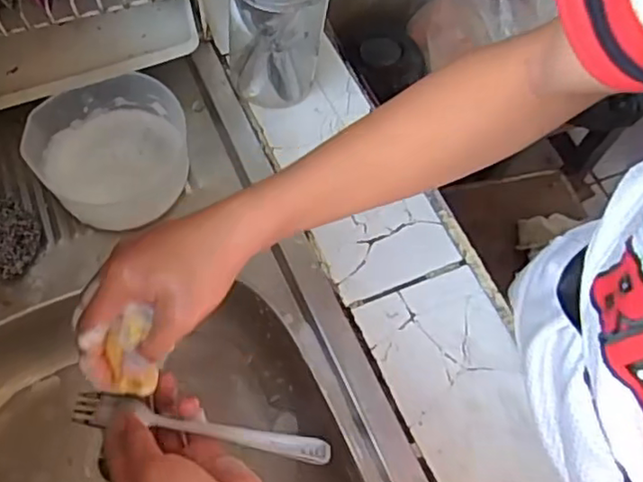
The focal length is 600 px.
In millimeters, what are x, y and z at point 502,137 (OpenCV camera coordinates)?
(112, -70, 412)

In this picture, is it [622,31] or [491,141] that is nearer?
[622,31]

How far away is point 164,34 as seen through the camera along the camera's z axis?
0.605 metres

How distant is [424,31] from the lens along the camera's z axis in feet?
3.210

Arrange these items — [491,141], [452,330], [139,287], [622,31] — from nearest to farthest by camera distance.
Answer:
[622,31], [139,287], [491,141], [452,330]

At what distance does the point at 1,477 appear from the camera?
0.576m

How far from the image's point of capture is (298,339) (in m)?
0.551

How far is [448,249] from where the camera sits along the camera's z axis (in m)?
0.594

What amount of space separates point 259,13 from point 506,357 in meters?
0.358

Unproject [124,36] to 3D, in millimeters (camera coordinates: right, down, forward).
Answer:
(-215, -224, 612)

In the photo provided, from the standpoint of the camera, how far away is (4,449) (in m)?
0.586

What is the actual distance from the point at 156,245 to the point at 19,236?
0.240 meters

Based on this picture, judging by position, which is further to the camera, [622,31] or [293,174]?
[293,174]

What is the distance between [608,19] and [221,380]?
0.464m

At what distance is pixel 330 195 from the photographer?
0.385 m

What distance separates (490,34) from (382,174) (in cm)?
65.0

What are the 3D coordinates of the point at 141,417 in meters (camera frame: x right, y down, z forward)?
(-0.126, 0.120, 0.420)

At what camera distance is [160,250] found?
36.2cm

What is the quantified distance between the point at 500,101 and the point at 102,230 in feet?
1.196

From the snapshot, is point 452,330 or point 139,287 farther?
point 452,330

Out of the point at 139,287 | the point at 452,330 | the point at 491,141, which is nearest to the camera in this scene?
the point at 139,287

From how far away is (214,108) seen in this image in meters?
0.617

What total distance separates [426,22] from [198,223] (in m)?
0.742
